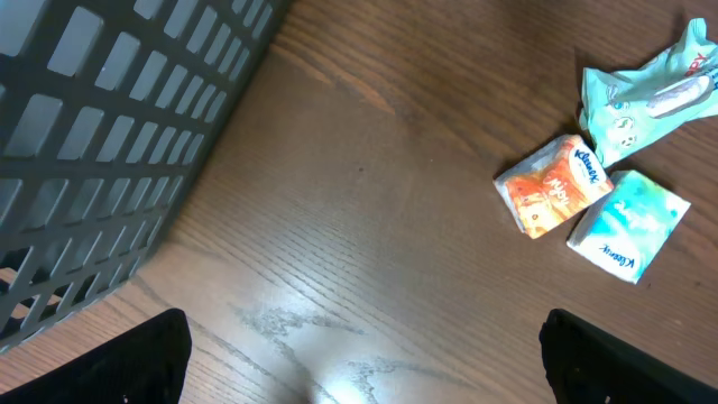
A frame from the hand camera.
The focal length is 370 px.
How far does the hand have to reach forward to get level with the teal Kleenex pack at (x=626, y=225)?
a. 103 millimetres
b. 64 millimetres
c. 167 millimetres
d. 40 millimetres
=> c.
Range to the orange packet?
a. 271 millimetres
b. 166 millimetres
c. 101 millimetres
d. 445 millimetres
=> a.
